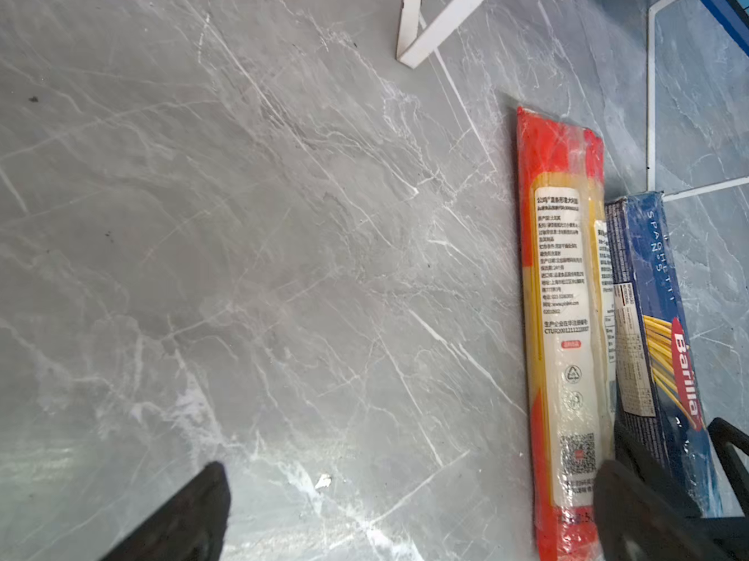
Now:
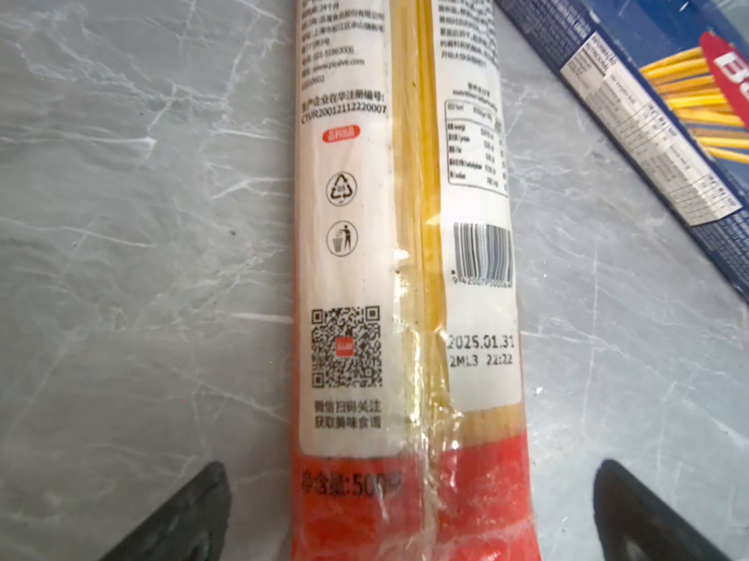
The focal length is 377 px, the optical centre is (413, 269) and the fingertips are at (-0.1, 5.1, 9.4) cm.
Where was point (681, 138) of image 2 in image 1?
[644, 361]
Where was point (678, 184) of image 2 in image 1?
[630, 384]
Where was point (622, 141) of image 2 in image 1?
[614, 343]
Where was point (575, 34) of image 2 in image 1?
[621, 276]
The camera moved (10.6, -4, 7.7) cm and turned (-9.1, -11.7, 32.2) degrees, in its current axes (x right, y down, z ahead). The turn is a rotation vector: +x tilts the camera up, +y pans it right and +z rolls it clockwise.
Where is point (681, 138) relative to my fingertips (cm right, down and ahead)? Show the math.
In image 1: (644, 361)
Lens distortion: small
Corrected for the turn = (644, 361) rotated by (9.1, 11.7, -32.2) degrees = (764, 129)
Shift in x = 764 − 681 = 83 px
Pixels from centre = 764 − 413 = 351 px
Depth = (focal length × move right − pixels from centre × move ahead) / shift = (377 × 10.6 − 351 × 7.7) / 83 = (3996.2 − 2702.7) / 83 = 1293.5 / 83 = 15.6 cm
Right of the camera ≈ 11.1 cm
Down from the camera ≈ -5.1 cm
From the fingertips = (right, down, depth) − fingertips = (11.1, -5.1, 15.6) − (-0.1, 5.1, 9.4) = (11.2, -10.2, 6.2) cm
Is that point where the fingertips would close? no
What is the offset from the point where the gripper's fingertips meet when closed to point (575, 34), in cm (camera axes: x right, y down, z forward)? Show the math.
In image 1: (621, 276)
Lens distortion: small
Corrected for the turn = (621, 276) rotated by (9.1, 11.7, -32.2) degrees = (689, 58)
Shift in x = 689 − 575 = 114 px
Pixels from centre = 689 − 413 = 276 px
Depth = (focal length × move right − pixels from centre × move ahead) / shift = (377 × 10.6 − 276 × 7.7) / 114 = (3996.2 − 2125.2) / 114 = 1871 / 114 = 16.4 cm
Right of the camera ≈ 7.1 cm
Down from the camera ≈ -9.6 cm
From the fingertips = (right, down, depth) − fingertips = (7.1, -9.6, 16.4) − (-0.1, 5.1, 9.4) = (7.2, -14.7, 7.0) cm
Is that point where the fingertips would close? no
